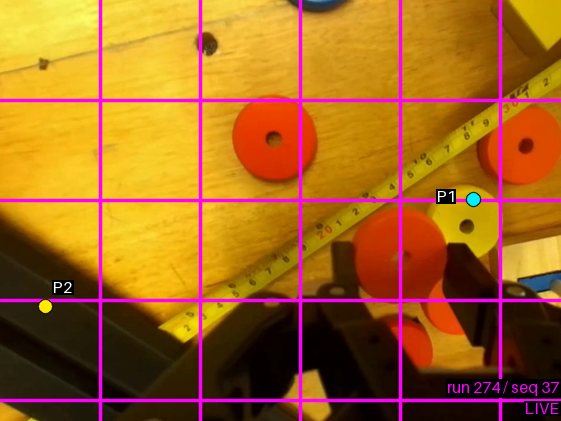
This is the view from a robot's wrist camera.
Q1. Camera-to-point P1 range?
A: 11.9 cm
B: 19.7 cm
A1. B

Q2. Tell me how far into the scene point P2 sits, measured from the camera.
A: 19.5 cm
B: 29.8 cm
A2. A

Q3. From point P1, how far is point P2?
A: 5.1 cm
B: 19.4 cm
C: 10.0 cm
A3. B

